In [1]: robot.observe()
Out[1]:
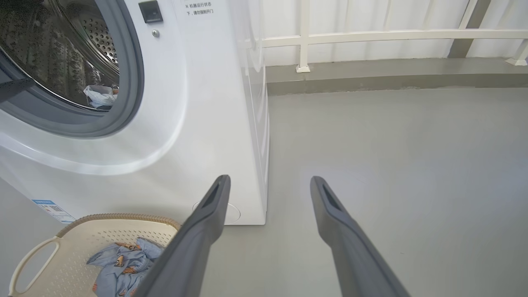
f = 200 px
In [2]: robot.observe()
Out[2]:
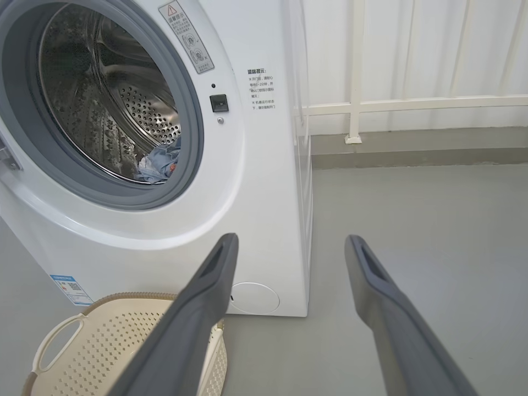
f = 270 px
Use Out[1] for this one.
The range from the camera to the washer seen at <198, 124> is 301 millimeters.
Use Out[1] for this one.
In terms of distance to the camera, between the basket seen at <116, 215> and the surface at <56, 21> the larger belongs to the surface at <56, 21>.
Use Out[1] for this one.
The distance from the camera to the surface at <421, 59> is 1004 millimeters.
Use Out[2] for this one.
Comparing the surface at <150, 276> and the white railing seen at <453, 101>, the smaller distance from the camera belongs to the surface at <150, 276>.
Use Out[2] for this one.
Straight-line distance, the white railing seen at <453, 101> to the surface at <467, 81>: 91 millimeters.
